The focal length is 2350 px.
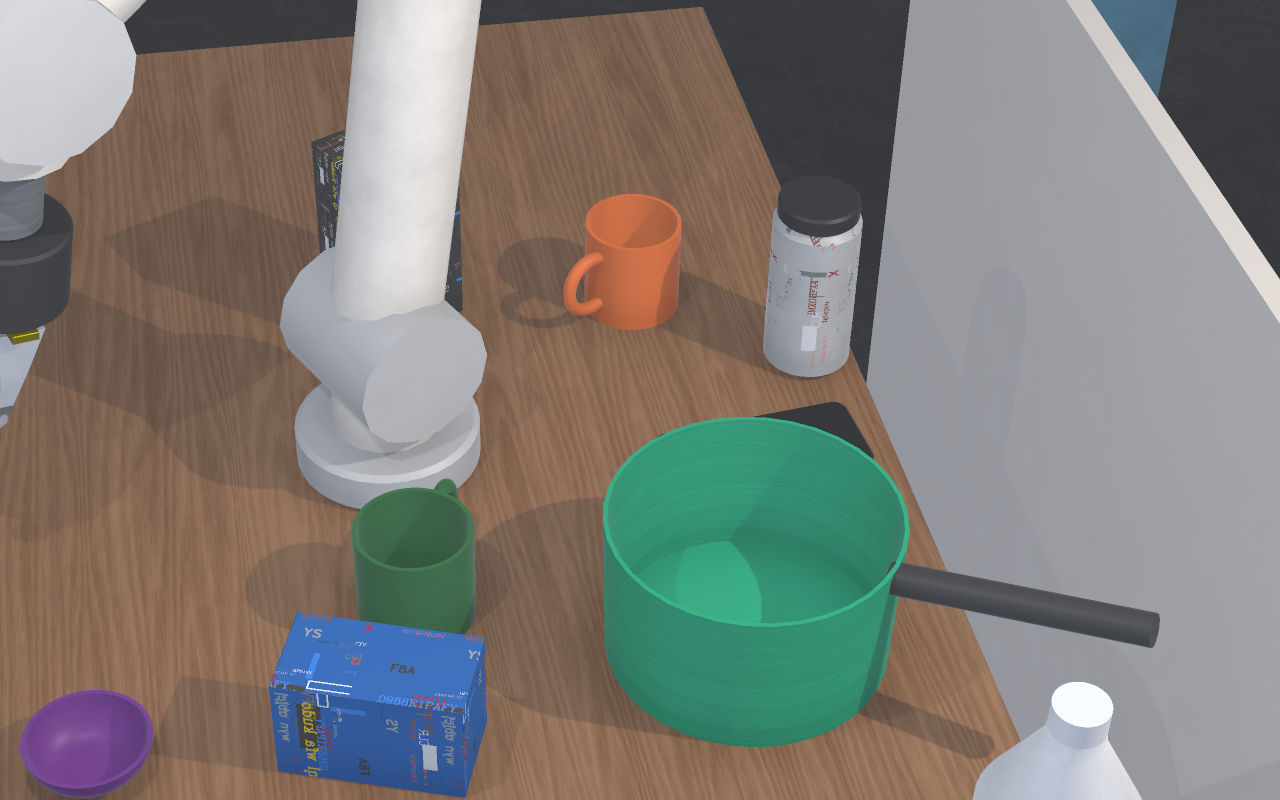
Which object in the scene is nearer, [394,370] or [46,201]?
[46,201]

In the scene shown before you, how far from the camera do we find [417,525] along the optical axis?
1619mm

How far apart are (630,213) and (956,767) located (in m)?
0.566

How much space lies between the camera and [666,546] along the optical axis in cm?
165.5

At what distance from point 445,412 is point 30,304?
1.179ft

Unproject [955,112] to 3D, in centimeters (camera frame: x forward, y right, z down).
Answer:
(220.2, 29.6, -27.0)

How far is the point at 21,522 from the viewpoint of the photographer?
5.497 ft

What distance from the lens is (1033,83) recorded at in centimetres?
198.9

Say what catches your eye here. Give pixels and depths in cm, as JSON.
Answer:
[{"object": "mug", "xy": [416, 542], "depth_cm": 163.0}, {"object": "jar", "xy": [812, 276], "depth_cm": 175.1}]

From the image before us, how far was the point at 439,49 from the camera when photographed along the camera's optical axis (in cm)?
150.4

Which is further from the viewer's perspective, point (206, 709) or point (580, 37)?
point (580, 37)

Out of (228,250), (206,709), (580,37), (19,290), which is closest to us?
(19,290)

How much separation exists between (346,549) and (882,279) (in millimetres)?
992

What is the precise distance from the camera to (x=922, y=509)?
245.5 cm

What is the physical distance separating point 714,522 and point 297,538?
0.297m

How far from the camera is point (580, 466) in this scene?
5.697 ft

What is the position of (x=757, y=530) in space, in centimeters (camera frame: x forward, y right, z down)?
(166.8, 8.3, 9.3)

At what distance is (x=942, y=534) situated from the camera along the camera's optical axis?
7.856ft
